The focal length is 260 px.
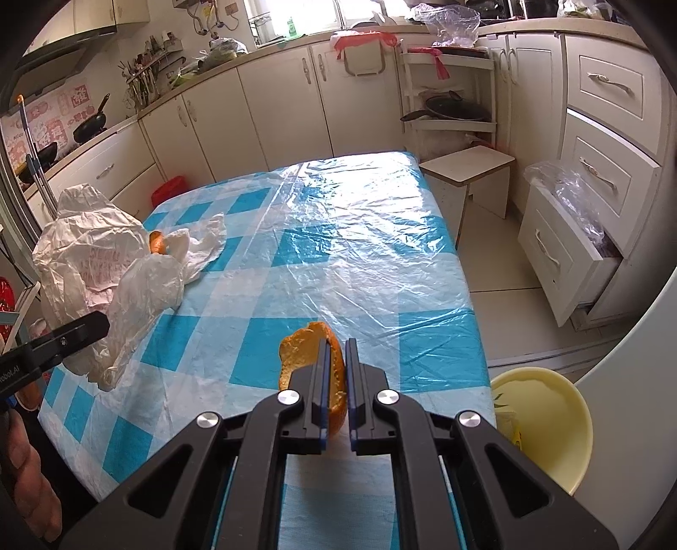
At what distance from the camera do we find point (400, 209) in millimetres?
255

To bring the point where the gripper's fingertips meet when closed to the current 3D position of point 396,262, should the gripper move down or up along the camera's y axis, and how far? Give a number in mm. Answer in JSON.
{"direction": "up", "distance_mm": 54}

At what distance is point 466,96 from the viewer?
2.752 ft

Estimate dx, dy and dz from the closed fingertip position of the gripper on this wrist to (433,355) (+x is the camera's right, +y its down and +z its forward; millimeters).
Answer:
(55, 6, 14)

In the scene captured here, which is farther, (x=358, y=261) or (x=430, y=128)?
(x=430, y=128)

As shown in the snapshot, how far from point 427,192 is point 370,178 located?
80 mm

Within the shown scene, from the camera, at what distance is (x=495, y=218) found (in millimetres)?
870

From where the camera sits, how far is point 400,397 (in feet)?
0.253

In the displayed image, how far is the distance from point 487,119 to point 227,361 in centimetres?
117.8

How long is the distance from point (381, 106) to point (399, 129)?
0.141 meters

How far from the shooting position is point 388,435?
66mm

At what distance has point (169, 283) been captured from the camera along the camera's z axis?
19.4cm

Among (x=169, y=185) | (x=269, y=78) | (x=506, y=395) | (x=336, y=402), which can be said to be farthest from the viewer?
(x=169, y=185)

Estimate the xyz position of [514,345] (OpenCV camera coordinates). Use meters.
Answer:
(0.449, 0.158, 0.541)

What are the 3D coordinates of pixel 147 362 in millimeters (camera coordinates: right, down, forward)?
(-170, 70, 178)

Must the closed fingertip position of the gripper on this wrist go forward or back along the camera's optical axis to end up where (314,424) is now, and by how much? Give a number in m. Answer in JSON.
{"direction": "back", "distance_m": 0.059}

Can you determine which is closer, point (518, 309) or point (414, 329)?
point (414, 329)

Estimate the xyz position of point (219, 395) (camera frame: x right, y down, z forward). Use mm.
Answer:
(-80, 75, 151)

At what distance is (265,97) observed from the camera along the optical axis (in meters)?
0.995

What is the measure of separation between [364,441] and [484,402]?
3.52 inches

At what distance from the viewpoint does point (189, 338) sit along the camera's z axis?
19.1cm

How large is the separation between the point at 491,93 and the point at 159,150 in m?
1.790

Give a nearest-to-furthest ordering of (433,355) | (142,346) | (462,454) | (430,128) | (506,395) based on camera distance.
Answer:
(462,454)
(433,355)
(142,346)
(506,395)
(430,128)

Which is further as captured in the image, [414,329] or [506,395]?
[506,395]

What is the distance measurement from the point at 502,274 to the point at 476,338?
2.274 feet

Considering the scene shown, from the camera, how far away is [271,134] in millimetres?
1148

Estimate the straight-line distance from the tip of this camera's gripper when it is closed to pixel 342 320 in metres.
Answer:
0.049
